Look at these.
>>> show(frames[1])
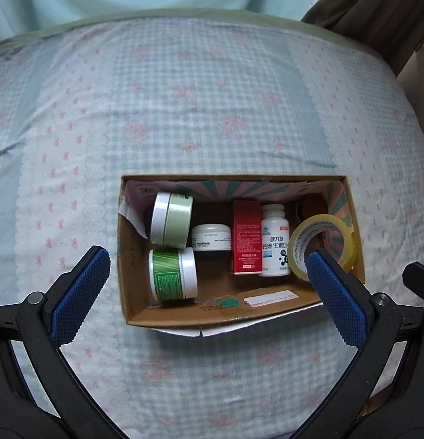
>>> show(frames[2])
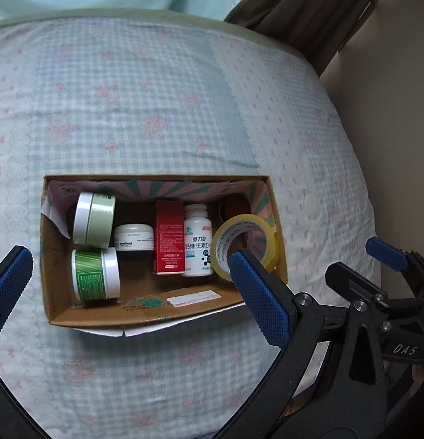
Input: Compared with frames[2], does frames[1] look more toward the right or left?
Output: left
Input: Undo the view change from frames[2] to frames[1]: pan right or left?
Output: right
